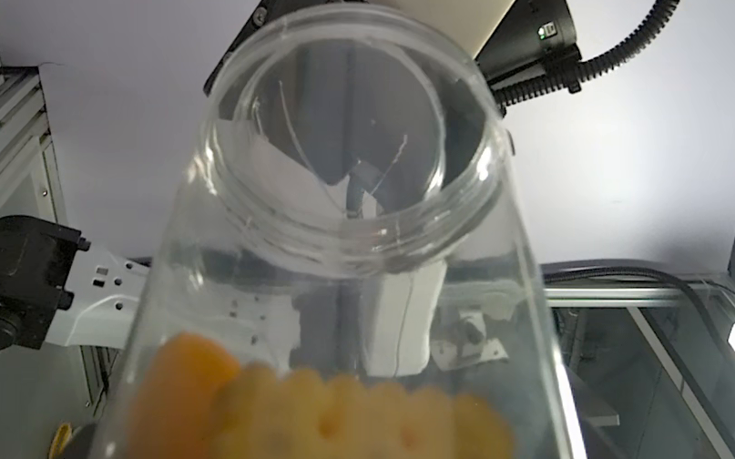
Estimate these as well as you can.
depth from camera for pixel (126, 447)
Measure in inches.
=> 2.9 inches, roughly.
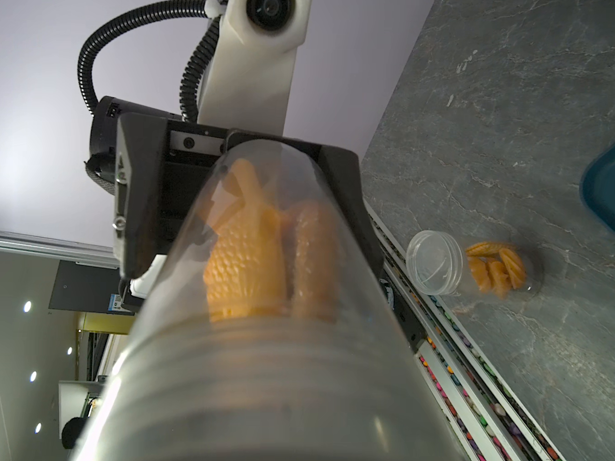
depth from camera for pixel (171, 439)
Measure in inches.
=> 2.2 inches, roughly.
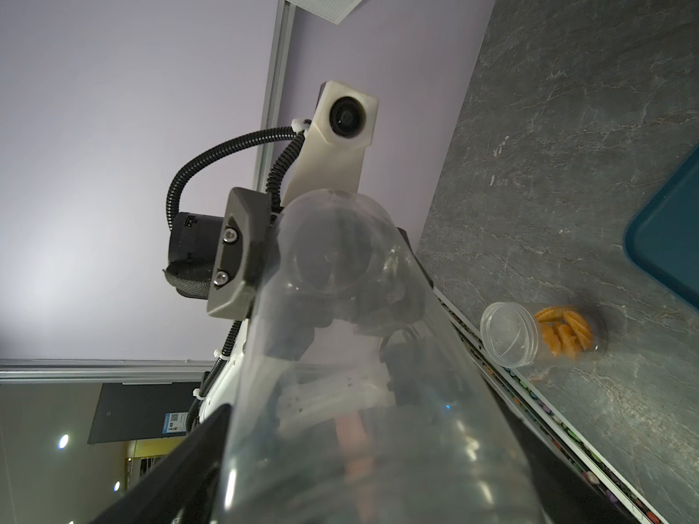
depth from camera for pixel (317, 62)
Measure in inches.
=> 21.5 inches, roughly.
